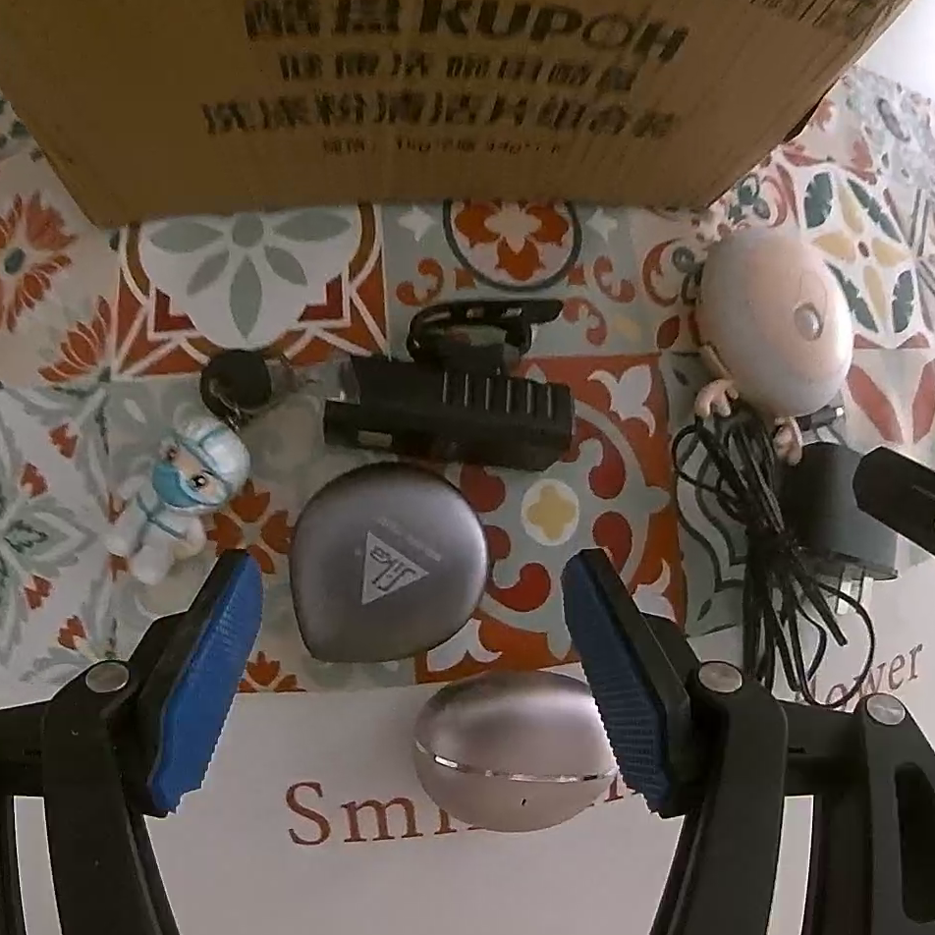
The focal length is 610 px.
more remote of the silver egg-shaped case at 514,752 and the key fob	The key fob
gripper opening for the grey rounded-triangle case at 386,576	5.2 centimetres
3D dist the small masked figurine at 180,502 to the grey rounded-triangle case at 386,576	5.9 centimetres
